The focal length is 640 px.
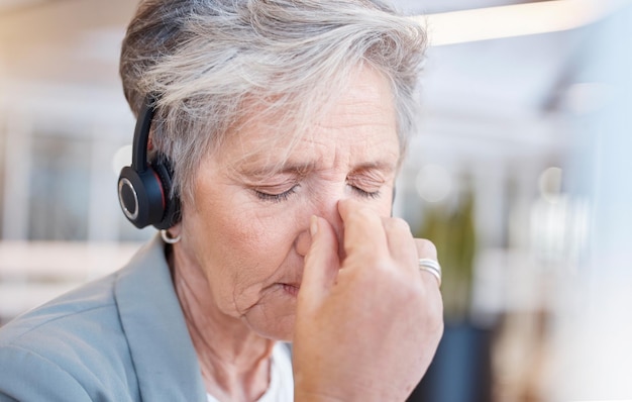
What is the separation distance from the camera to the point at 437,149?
7.35 meters

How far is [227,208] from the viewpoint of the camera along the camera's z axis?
3.43 feet

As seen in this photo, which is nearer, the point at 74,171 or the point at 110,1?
the point at 110,1

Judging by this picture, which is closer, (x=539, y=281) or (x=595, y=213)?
(x=595, y=213)

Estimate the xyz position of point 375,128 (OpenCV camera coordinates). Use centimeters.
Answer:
(10, -12, 108)

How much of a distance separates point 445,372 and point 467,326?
265mm

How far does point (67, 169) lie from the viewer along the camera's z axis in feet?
21.7

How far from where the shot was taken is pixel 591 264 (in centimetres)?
279

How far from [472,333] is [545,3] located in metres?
1.64

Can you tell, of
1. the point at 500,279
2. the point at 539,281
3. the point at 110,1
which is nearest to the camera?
the point at 110,1

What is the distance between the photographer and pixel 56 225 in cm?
659

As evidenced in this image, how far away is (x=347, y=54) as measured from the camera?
1054mm

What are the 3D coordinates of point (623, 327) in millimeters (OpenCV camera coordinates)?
(1204, 496, 2512)

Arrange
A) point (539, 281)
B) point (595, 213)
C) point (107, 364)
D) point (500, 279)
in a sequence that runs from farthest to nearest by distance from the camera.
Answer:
point (500, 279) → point (539, 281) → point (595, 213) → point (107, 364)

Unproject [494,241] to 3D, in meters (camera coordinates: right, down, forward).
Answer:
(2.27, 0.52, 8.16)

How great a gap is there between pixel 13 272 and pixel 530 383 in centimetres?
493

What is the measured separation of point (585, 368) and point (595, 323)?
303mm

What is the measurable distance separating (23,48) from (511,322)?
200 inches

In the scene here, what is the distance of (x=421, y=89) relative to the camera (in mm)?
1398

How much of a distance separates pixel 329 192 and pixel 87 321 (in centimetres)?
46

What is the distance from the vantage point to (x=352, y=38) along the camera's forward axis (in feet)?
3.46

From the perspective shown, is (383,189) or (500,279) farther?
(500,279)

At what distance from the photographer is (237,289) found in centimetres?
107
